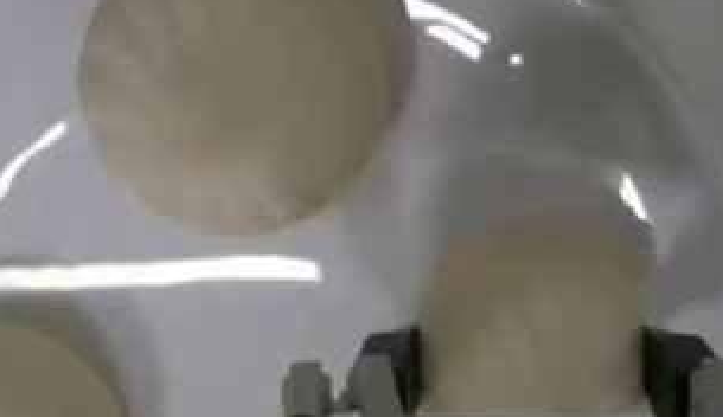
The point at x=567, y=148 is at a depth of 22.4cm.
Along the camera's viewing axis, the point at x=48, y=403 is 22.9cm out.
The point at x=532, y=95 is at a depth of 22.1cm.
